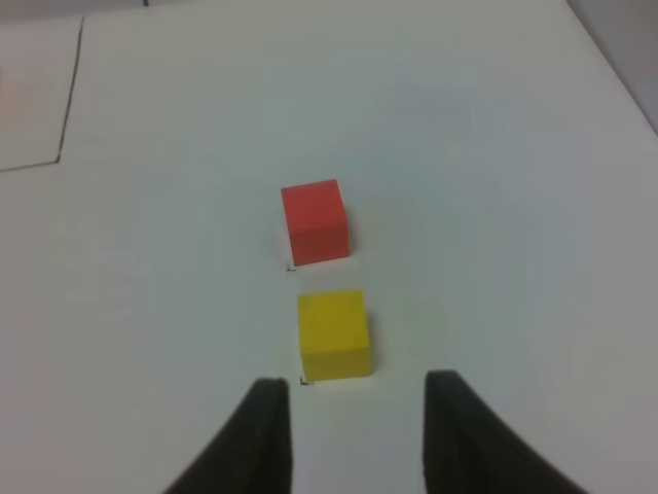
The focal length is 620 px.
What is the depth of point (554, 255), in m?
0.426
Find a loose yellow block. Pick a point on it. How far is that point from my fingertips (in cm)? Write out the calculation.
Where the fingertips would meet: pixel (350, 410), depth: about 12.0 cm
Loose yellow block: pixel (334, 333), depth: about 35.9 cm
Ahead = object depth - fingertip depth = 35.9 - 12.0 = 23.9 cm
Right of the fingertips: about 0.0 cm
Down from the fingertips: about 1.7 cm
Total distance = sqrt(ahead^2 + right^2 + down^2) = sqrt(23.9^2 + 0.0^2 + 1.7^2) = 24.0 cm
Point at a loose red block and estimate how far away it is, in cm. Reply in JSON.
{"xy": [316, 220], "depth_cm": 41.3}
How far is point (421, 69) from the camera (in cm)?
57.2
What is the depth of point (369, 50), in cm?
59.9
